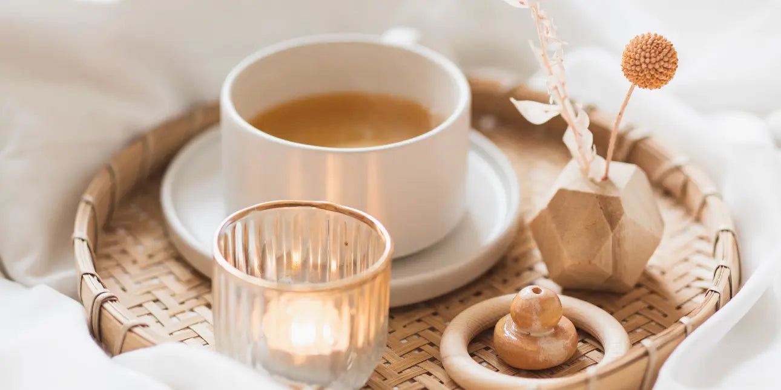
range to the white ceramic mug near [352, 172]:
22.3 inches
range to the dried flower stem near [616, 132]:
22.1 inches
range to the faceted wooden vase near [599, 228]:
22.3 inches
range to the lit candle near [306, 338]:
19.9 inches
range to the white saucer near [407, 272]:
23.3 inches
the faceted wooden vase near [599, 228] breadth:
2.2 inches
